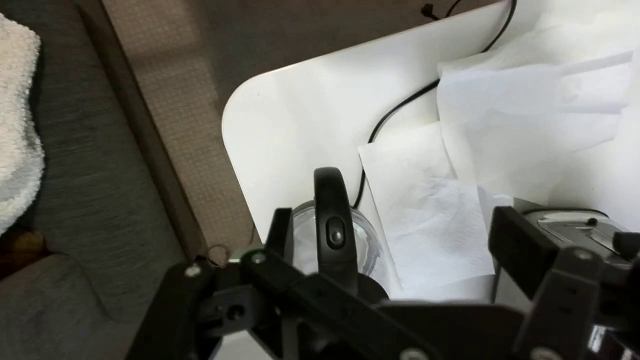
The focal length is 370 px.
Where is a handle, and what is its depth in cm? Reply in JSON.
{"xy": [334, 221], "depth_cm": 37.1}
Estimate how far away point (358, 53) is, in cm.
49.7
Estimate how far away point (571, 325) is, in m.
0.079
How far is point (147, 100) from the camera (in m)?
1.188
